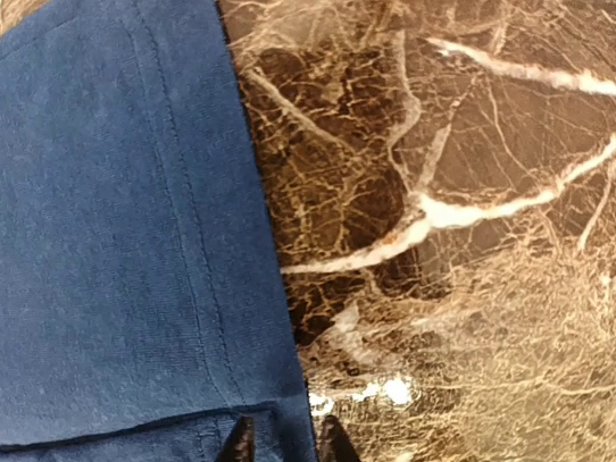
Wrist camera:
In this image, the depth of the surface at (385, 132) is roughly 9.7 cm.
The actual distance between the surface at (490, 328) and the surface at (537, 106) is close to 6.7 cm.
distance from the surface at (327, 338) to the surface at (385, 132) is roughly 5.9 cm
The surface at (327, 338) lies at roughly 10.7 cm from the camera.
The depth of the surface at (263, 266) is 10.1 cm.
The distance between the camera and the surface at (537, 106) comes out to 9.5 cm.
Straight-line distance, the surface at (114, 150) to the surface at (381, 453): 12.5 cm.
